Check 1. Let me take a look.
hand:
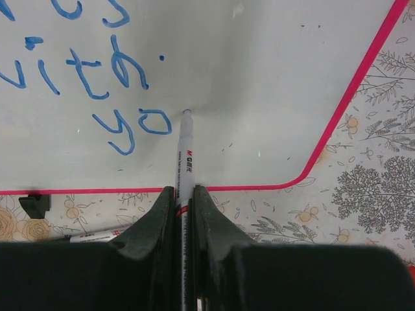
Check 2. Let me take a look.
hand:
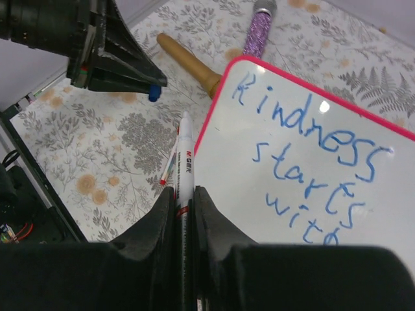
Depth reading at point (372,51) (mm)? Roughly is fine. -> It's 584 mm away.
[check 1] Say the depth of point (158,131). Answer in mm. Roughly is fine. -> Estimated at 198 mm.
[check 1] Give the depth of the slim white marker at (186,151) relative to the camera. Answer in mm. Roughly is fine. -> Estimated at 154 mm.
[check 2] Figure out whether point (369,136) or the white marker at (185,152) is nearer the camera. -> Should be the white marker at (185,152).
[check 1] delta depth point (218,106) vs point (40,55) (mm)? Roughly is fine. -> Point (218,106) sits 38 mm further back.
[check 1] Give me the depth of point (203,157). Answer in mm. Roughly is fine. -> 224 mm from the camera.
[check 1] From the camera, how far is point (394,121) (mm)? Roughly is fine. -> Roughly 297 mm from the viewpoint.
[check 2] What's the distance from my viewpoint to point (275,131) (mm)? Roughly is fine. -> Looks like 336 mm.
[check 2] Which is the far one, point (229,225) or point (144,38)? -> Point (144,38).
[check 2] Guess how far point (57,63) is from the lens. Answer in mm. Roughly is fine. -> Somewhere near 696 mm.
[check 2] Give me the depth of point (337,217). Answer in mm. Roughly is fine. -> It's roughly 329 mm from the lens.
